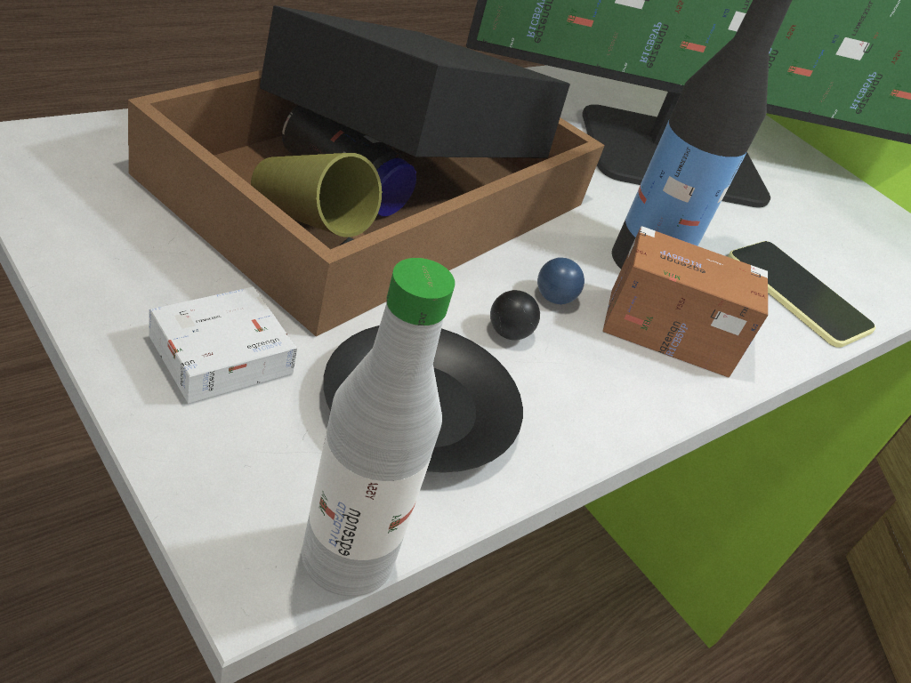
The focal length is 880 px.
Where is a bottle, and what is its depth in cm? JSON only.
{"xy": [380, 439], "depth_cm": 45.0}
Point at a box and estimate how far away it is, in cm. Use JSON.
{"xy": [221, 343], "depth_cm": 63.6}
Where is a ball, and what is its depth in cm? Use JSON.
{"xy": [515, 315], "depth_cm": 73.1}
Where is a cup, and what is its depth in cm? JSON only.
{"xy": [338, 192], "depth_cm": 78.3}
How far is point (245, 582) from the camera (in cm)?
53.4
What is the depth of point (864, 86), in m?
1.032
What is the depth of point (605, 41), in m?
0.984
